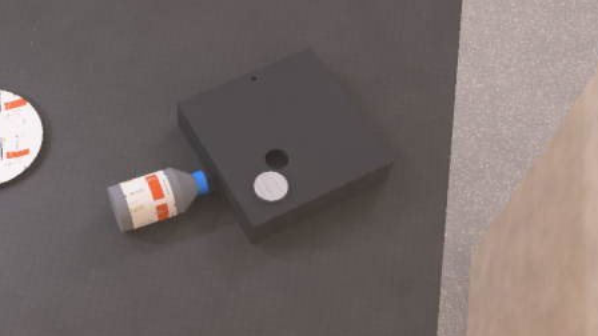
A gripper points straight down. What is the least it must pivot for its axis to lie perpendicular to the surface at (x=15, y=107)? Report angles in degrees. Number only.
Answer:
23
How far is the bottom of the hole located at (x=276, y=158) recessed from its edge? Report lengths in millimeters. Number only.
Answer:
16
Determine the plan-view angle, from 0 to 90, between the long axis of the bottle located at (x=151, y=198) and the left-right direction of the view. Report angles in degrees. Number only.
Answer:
24
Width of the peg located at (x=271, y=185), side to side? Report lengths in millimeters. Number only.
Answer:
43
